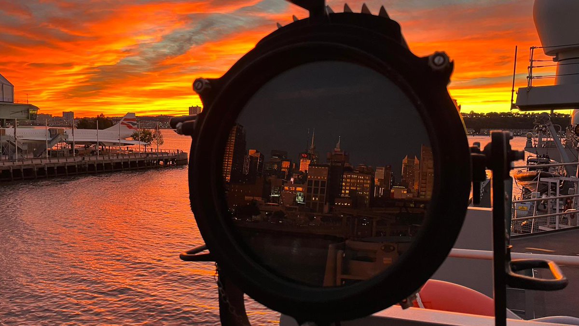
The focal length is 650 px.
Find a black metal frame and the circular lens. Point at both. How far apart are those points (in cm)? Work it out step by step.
Black metal frame: pixel (434, 115), depth ≈ 79.8 cm
Circular lens: pixel (328, 174), depth ≈ 91.3 cm
Gap across the image ≈ 14.3 cm
Depth gap = 91.3 - 79.8 = 11.5 cm
Distance = √(gap across the image² + depth gap²) = √(14.3² + 11.5²) = 18.4 cm
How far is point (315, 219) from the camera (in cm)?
91.1
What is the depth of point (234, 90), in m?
0.904
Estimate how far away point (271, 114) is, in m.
0.934
